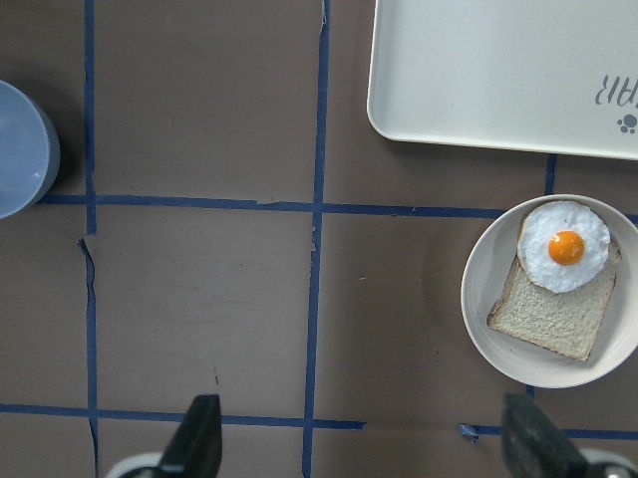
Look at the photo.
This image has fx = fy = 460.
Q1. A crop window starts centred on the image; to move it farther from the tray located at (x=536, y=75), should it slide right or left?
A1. Left

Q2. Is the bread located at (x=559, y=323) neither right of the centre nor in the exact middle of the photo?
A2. No

